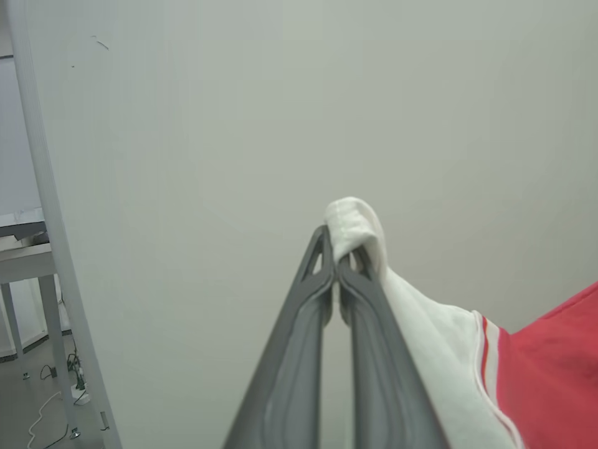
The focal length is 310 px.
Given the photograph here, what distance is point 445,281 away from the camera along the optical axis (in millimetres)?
573

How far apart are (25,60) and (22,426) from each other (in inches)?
63.07

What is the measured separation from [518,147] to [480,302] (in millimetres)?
320

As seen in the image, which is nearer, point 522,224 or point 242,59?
point 242,59

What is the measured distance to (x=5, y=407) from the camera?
4.975 ft

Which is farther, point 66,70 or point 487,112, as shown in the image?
point 487,112

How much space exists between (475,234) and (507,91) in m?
0.291

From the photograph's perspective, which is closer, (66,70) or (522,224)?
(66,70)

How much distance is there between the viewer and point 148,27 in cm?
50.7

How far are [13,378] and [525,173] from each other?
8.807 feet

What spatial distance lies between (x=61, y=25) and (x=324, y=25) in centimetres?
43.1

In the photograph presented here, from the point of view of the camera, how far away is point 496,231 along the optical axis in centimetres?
57.3

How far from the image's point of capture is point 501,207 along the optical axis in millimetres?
570

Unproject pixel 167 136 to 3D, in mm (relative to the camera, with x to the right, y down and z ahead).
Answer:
(-222, -149, 526)

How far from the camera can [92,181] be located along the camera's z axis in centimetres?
52.6

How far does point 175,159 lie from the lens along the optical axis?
530 millimetres

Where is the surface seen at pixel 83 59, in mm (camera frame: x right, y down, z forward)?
(-356, -272, 505)

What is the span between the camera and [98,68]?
508mm

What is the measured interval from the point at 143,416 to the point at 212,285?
0.882 ft

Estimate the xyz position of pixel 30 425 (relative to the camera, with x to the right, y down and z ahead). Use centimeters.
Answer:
(-114.2, 85.6, 132.4)

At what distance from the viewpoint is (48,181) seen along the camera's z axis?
51.7 centimetres
